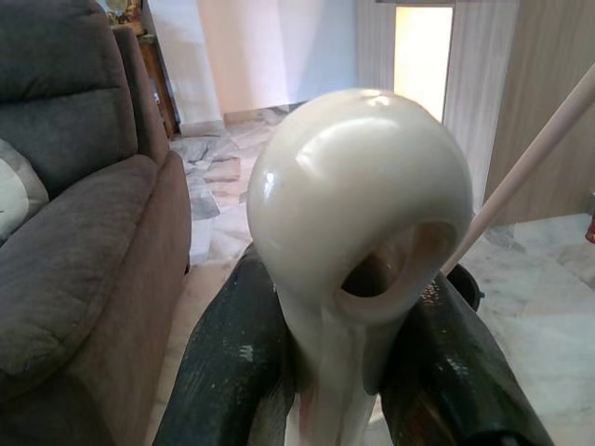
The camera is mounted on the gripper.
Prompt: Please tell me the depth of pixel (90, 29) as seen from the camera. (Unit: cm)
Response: 90.0 centimeters

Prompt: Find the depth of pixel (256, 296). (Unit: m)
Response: 0.065 meters

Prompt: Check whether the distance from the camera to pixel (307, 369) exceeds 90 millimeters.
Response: no

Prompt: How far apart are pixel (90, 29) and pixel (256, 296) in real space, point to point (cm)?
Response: 108.1 centimeters

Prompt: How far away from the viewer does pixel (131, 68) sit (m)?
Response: 1.041 meters

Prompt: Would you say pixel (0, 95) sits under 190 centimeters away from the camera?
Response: yes

